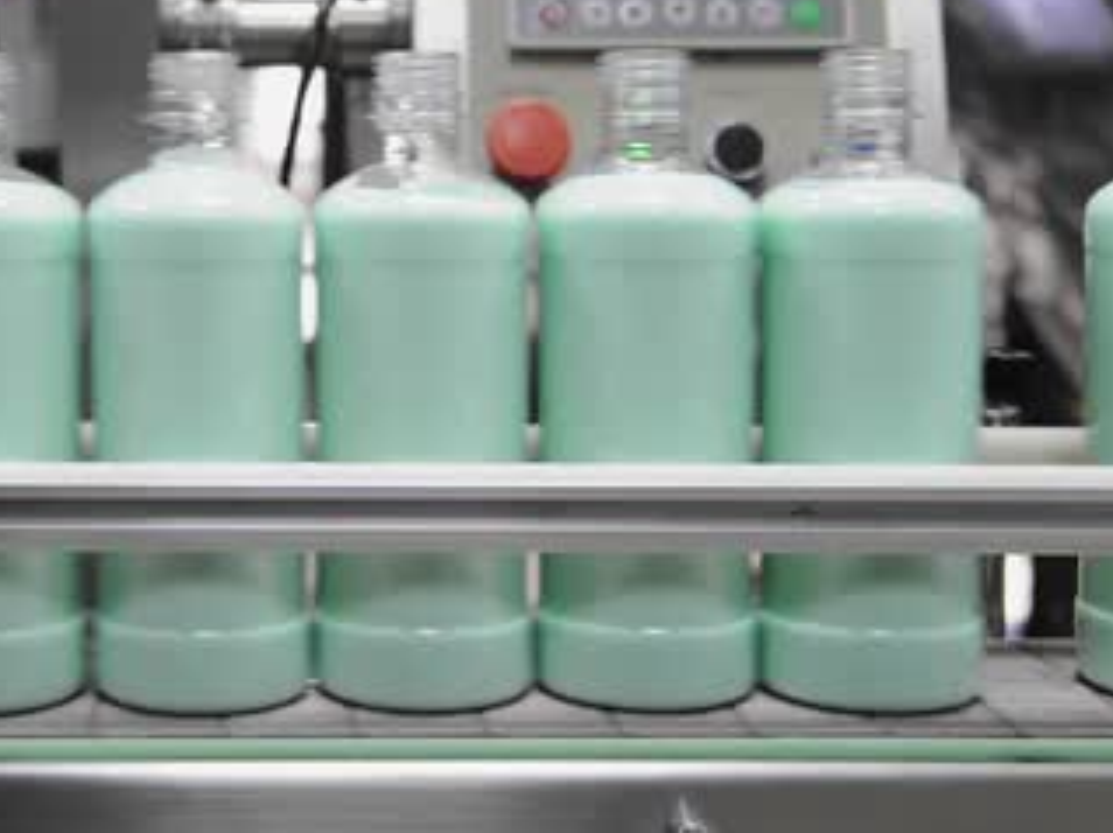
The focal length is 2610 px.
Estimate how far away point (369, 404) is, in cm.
81.3
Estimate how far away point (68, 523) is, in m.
0.774
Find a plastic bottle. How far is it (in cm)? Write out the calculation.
Position in the image: (873, 393)
Edges: (866, 50), (873, 708)
Span in pixels = √((873 - 866)² + (708 - 50)²) = 658 px
Physical span ≈ 20.4 cm
Distance from the camera = focal length · physical span / span in pixels = 2610 · 20.4 / 658 = 80.9 cm
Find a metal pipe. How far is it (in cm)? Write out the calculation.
Position in the image: (278, 19)
Edges: (159, 12), (411, 26)
Span in pixels = √((411 - 159)² + (26 - 12)²) = 252 px
Physical span ≈ 10.8 cm
Distance from the camera = focal length · physical span / span in pixels = 2610 · 10.8 / 252 = 111.9 cm
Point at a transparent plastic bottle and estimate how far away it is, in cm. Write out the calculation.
Position in the image: (201, 393)
Edges: (194, 57), (208, 708)
Span in pixels = √((208 - 194)² + (708 - 57)²) = 651 px
Physical span ≈ 20.1 cm
Distance from the camera = focal length · physical span / span in pixels = 2610 · 20.1 / 651 = 80.6 cm
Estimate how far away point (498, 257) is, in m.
0.806
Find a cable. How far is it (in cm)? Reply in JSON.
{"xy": [306, 78], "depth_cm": 114.7}
